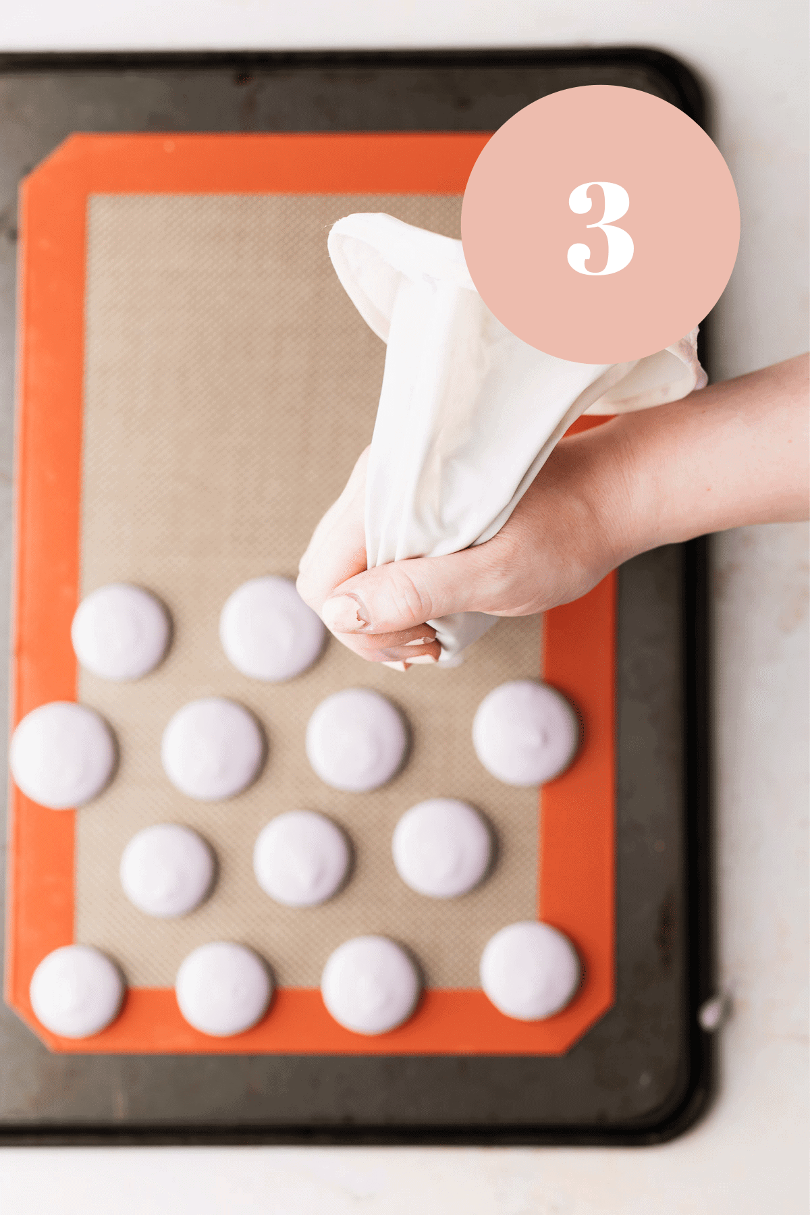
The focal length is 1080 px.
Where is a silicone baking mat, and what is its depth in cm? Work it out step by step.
Position in the image: (212, 505)
Opposite edges: (147, 141), (373, 1052)
Span in pixels = √((373 − 147)² + (1052 − 141)²) = 939 px
Real span ≈ 45.2 cm
Distance = focal length × real span ÷ span in pixels = 1080 × 45.2 ÷ 939 = 52.0 cm
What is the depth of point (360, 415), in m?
0.518
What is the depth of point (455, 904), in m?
0.521
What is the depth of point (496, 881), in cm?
52.3
